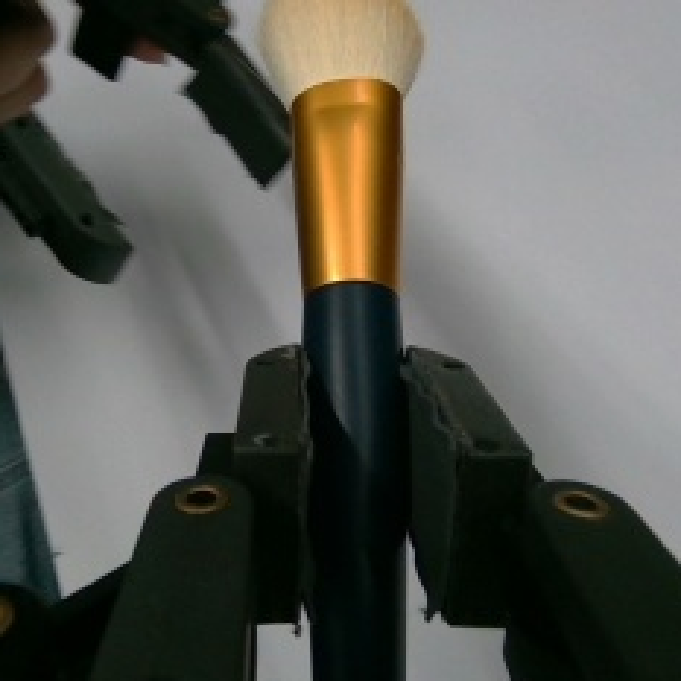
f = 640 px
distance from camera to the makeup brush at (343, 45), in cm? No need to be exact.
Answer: 10 cm
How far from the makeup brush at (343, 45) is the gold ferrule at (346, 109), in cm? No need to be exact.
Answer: 1 cm
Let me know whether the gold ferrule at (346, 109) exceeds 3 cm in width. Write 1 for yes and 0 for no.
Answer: 0
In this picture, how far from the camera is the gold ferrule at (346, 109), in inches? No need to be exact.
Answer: 4 in
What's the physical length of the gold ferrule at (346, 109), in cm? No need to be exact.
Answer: 3 cm
